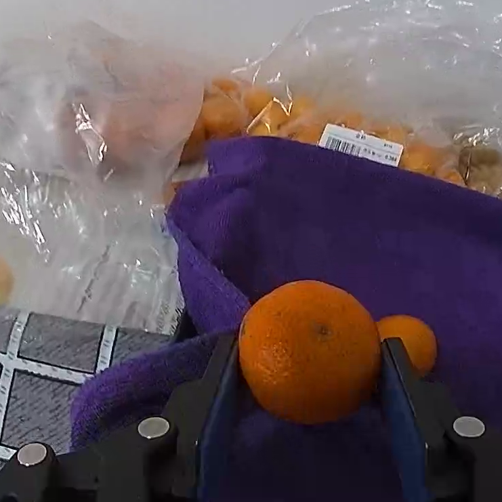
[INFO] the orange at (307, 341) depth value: 4.0 in
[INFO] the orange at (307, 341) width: 1.5 in
